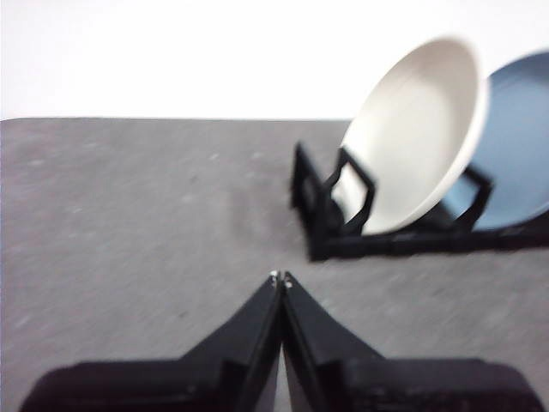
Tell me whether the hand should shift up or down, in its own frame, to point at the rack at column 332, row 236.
down
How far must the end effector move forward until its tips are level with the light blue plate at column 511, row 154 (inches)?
around 11.6 in
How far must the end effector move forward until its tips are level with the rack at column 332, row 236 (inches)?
around 9.2 in
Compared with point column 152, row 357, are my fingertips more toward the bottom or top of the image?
top
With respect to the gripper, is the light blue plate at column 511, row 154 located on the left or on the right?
right
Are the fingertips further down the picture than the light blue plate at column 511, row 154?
yes
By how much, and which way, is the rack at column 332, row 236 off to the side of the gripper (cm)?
right: 5.0 cm
